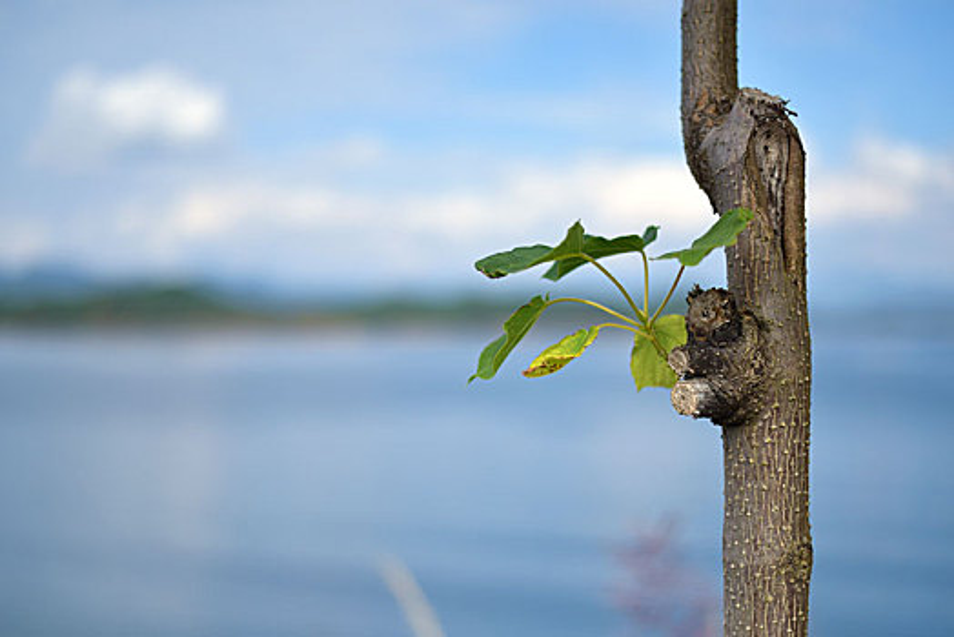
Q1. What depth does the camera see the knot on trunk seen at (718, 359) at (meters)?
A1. Approximately 0.667 meters

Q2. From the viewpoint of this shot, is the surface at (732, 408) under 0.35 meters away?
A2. No

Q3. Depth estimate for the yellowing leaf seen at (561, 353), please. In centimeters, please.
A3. Approximately 68.7 centimeters

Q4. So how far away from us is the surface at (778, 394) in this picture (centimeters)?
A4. Approximately 67.3 centimeters

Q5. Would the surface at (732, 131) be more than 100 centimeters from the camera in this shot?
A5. No

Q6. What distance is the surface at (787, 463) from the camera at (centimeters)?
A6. Approximately 67.1 centimeters

